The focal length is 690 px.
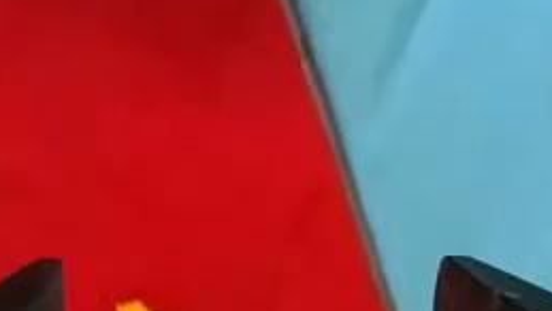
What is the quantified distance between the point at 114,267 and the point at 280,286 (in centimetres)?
5.2

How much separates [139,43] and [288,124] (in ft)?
0.179

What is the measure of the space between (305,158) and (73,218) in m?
0.076

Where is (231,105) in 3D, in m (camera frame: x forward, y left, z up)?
(0.220, 0.015, 0.016)

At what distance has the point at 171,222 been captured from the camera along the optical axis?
215mm

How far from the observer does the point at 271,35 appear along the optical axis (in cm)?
22.4

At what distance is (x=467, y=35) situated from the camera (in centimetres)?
23.3

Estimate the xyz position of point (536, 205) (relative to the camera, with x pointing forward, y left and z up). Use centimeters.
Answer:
(23.1, -8.0, -1.6)

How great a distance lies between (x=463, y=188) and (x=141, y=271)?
10.4 cm

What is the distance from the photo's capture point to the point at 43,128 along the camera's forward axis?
0.703 feet

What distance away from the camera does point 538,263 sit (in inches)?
9.01

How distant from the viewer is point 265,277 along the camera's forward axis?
216 millimetres

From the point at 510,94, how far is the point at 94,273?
144 mm

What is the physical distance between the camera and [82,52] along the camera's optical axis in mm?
218

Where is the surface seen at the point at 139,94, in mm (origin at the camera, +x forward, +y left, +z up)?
(218, 44, 19)

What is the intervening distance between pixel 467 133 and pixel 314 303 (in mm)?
73

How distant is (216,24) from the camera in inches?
8.77

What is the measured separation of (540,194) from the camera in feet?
0.759
